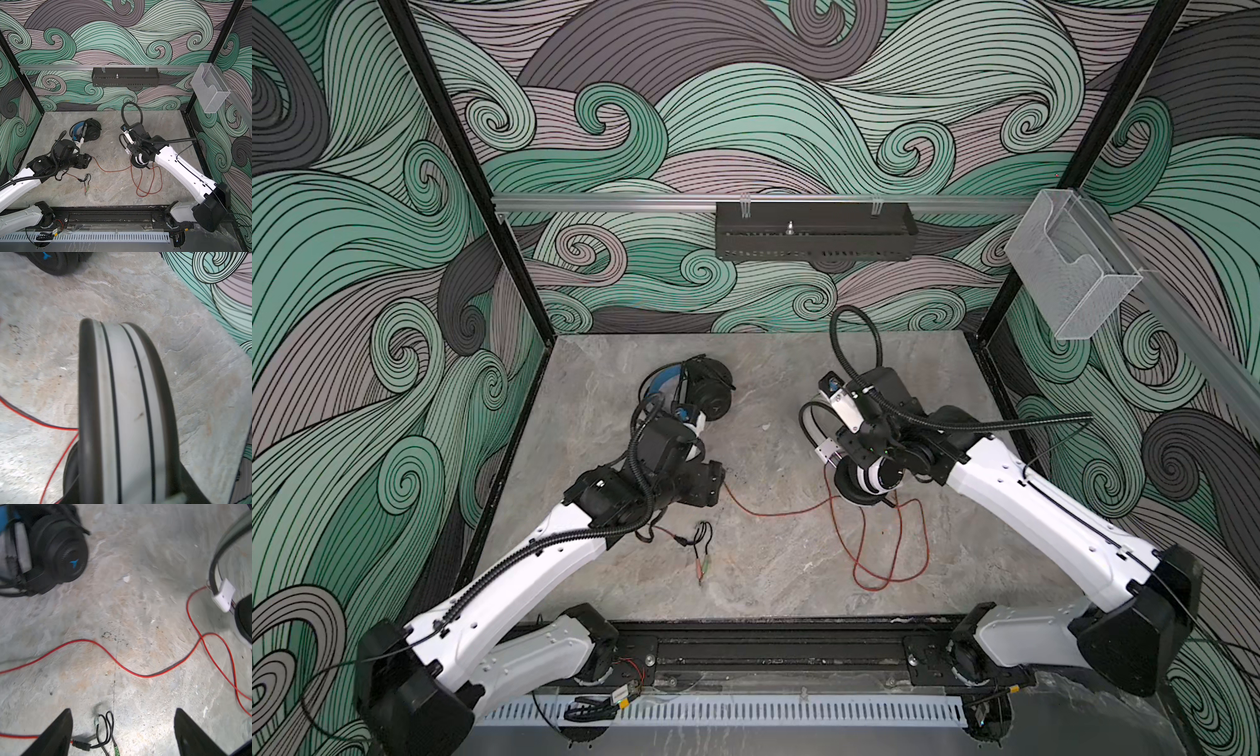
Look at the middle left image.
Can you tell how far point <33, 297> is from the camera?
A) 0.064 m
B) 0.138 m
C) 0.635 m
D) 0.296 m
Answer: D)
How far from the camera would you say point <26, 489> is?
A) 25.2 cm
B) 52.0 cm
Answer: A)
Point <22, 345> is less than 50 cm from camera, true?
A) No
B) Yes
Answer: B)
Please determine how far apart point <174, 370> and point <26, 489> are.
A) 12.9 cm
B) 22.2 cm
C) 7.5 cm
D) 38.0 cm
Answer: D)
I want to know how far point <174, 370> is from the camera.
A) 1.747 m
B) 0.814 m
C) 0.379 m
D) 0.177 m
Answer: C)
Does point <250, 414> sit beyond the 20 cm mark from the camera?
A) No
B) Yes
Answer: B)
